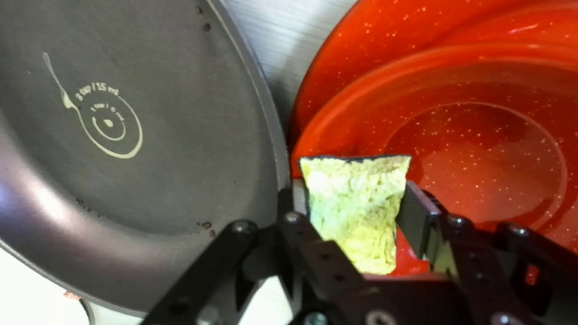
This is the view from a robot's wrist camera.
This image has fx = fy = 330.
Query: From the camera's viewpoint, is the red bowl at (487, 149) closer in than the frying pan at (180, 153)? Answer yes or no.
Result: yes
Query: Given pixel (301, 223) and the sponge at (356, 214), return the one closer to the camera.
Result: The closer one is pixel (301, 223).
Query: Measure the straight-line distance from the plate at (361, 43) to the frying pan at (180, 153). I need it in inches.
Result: roughly 6.2 in
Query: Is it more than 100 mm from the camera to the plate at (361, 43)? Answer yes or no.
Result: yes
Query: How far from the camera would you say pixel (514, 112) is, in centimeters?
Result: 16.4 cm or so.
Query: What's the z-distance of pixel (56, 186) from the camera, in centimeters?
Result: The depth is 31.1 cm.
